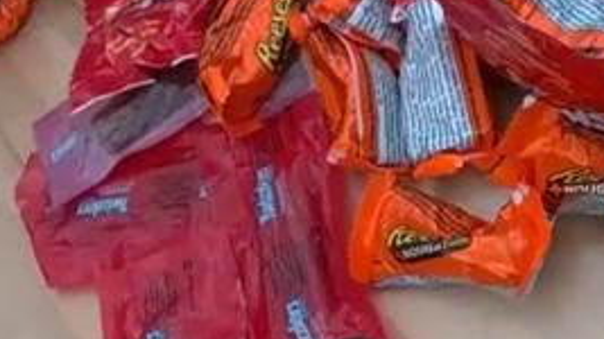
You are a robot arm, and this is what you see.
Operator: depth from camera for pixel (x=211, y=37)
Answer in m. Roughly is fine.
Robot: 0.29
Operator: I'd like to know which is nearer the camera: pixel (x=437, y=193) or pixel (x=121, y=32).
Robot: pixel (x=437, y=193)
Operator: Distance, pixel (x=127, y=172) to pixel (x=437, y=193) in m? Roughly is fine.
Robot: 0.13
